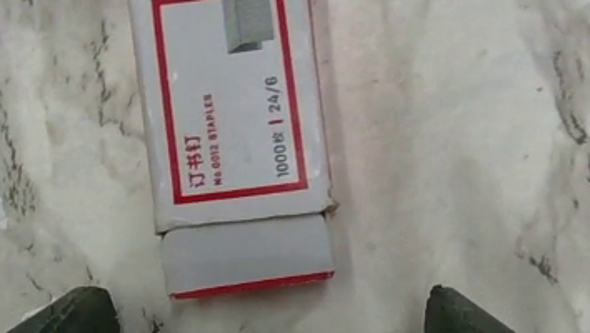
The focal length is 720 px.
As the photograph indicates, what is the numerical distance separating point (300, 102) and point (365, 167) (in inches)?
0.97

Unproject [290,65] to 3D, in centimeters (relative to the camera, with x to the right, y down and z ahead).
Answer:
(-0.1, -2.0, 14.7)

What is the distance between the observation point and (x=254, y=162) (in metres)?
0.145

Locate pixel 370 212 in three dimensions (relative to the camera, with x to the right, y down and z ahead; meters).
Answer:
(0.017, 0.010, 0.161)

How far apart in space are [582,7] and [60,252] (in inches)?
5.09

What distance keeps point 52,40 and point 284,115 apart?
58 millimetres

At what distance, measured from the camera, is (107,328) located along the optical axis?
140 mm

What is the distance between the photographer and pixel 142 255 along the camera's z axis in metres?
0.160

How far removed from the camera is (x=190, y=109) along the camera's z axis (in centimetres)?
14.7

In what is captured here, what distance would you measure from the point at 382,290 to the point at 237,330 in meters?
0.033

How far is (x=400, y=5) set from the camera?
0.541 ft

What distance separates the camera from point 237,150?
0.145 meters

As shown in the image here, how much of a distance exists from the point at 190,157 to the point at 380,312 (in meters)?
0.054

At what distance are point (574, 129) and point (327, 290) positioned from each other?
66 mm

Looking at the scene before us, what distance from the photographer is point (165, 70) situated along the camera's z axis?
148 mm

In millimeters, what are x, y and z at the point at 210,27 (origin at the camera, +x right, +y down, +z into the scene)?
(-17, -28, 148)

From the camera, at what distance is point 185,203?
0.145 m

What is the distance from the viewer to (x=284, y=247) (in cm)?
14.5
